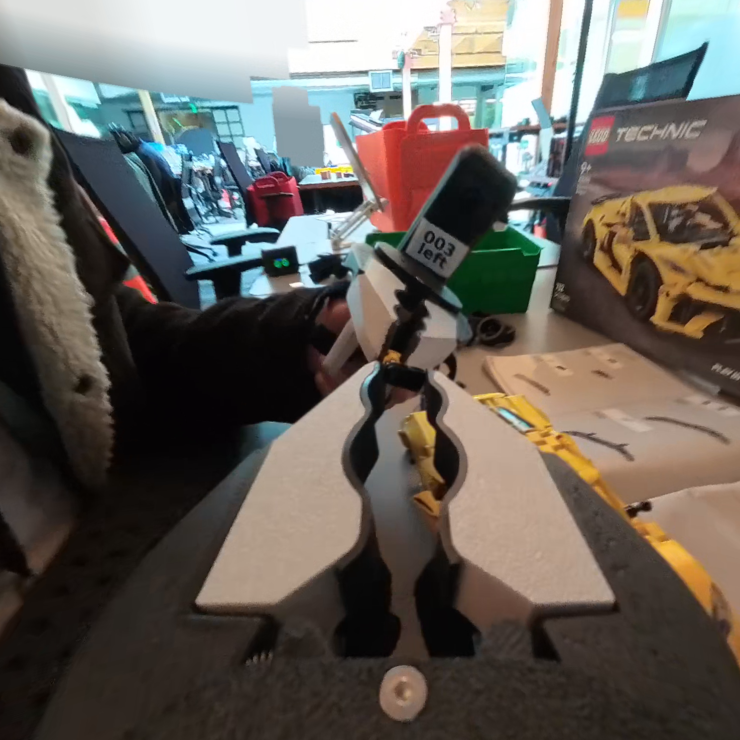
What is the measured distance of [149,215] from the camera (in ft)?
4.378

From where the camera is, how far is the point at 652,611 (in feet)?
0.176

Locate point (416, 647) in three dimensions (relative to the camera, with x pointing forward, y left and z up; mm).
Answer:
(209, -27, -158)

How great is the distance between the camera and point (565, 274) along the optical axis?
61.0 centimetres

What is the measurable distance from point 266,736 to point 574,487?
2.66 inches

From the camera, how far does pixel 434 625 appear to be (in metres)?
0.219

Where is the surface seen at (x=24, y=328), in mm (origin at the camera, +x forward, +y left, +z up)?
(276, 207, 22)

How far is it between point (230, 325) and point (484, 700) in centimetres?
36.4

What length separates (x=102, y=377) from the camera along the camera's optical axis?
0.315 meters

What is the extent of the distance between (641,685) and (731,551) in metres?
0.273

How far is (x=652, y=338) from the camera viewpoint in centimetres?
47.1

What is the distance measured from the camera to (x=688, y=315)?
0.427 meters

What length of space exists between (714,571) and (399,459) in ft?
0.776

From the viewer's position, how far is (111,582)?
25.2 centimetres

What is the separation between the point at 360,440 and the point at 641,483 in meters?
0.283

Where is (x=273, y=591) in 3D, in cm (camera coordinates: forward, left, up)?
(6.4, 1.5, -3.6)

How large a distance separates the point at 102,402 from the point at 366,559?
1.014 feet

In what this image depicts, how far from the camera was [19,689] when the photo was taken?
0.202m
